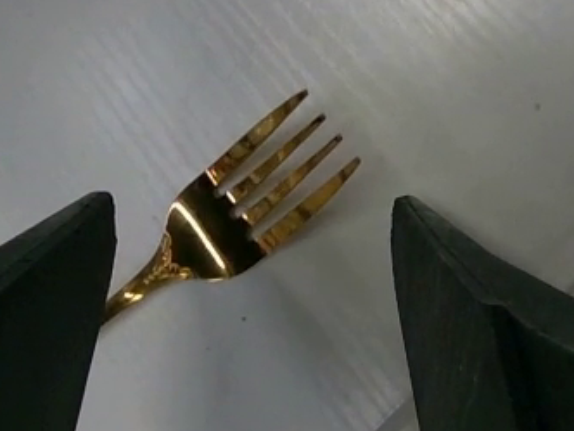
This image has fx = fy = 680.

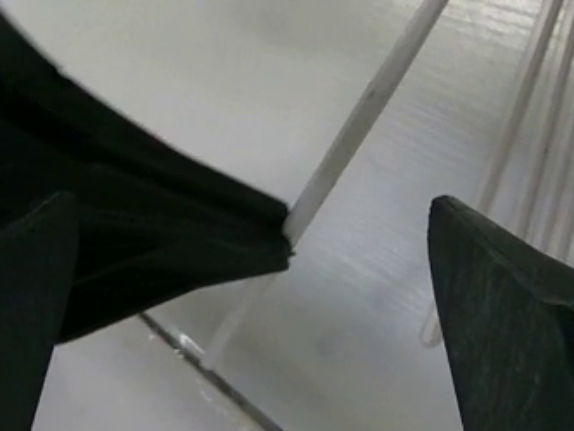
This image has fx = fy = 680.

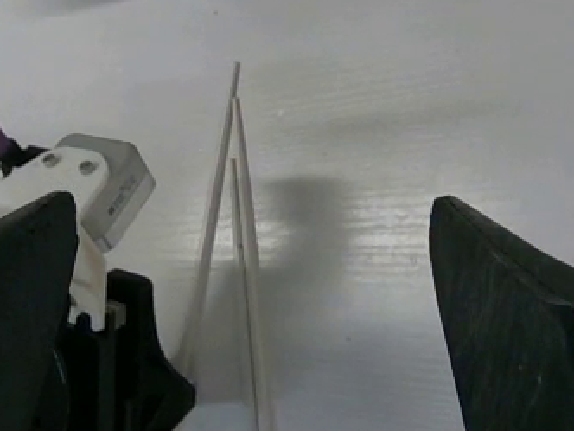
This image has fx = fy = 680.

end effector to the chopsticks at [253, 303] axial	8.1 cm.
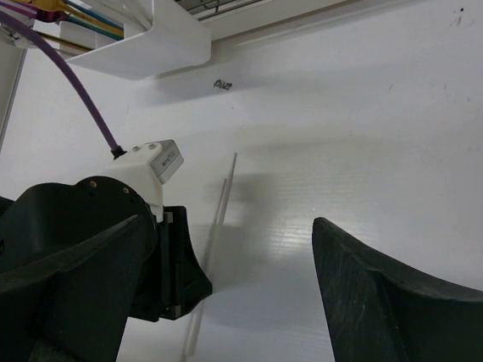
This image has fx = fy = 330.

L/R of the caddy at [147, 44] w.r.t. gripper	Left.
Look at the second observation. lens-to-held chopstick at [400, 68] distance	30.8 cm.
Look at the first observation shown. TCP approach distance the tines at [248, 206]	1.3 cm.
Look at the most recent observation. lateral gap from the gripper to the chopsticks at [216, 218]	Left by 2.3 cm.
